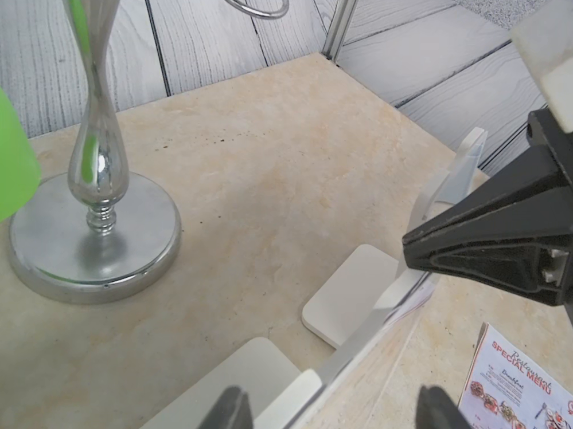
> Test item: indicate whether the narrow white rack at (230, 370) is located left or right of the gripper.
left
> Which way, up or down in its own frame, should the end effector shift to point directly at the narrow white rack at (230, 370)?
down
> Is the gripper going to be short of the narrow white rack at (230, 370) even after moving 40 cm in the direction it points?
nope
